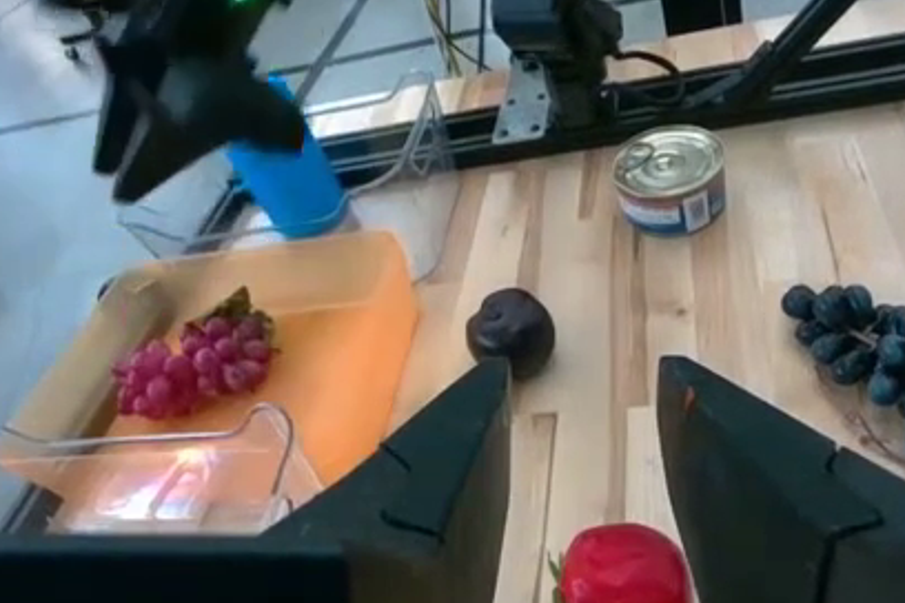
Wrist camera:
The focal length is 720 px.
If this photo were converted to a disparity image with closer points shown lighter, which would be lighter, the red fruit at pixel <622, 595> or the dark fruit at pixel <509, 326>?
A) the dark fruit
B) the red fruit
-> B
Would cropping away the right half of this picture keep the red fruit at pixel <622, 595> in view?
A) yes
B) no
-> B
